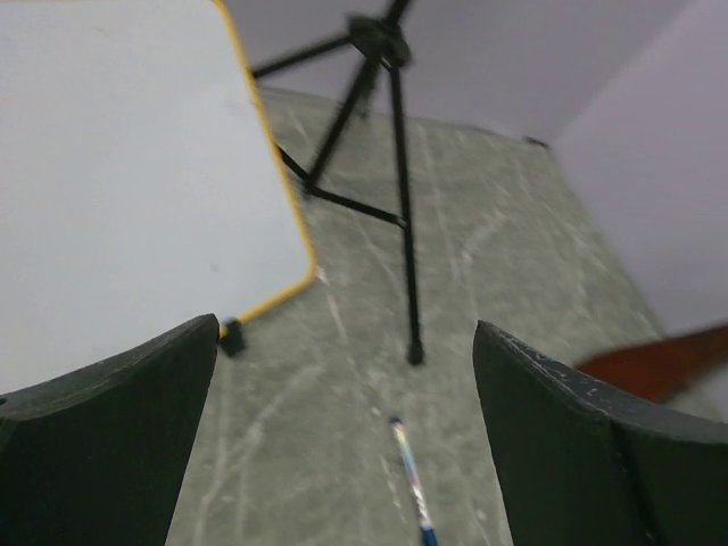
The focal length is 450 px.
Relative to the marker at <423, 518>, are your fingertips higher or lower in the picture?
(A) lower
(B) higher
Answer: B
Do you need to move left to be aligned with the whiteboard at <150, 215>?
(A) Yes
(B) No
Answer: A
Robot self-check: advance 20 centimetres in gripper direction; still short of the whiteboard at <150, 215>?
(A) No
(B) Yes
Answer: A
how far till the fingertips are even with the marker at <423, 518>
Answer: 6 millimetres.
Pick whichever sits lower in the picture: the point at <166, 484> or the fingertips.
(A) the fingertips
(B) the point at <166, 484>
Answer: B
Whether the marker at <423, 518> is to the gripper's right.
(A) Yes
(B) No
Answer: A
